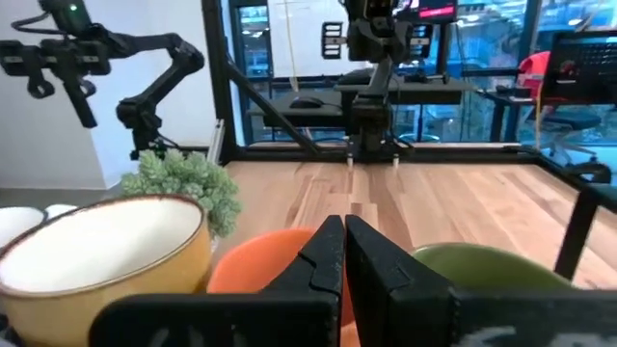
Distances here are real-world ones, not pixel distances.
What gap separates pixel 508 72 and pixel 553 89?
1.747m

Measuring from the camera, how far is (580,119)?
10.580 ft

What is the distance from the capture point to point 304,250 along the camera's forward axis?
7.7 centimetres

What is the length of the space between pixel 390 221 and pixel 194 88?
3.274m

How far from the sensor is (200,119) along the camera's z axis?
341.7 cm

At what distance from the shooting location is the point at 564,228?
452 millimetres

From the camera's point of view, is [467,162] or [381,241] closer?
[381,241]

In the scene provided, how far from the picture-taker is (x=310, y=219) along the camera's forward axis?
0.506m

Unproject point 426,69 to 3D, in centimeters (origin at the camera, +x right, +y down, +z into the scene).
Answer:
(47.5, -44.0, 131.7)

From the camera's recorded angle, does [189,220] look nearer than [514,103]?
Yes

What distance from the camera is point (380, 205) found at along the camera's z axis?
543 mm

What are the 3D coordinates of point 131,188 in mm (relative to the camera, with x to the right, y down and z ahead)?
(-192, 15, 326)

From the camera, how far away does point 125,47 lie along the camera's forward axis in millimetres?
728

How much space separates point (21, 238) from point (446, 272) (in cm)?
22.6

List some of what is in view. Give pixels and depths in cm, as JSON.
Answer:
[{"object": "orange mug", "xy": [255, 259], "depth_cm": 18.6}, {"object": "olive green mug", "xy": [492, 265], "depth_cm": 17.9}]

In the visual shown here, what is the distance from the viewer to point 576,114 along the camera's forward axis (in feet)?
10.526

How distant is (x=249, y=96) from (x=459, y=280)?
659 millimetres

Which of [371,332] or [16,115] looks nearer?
[371,332]
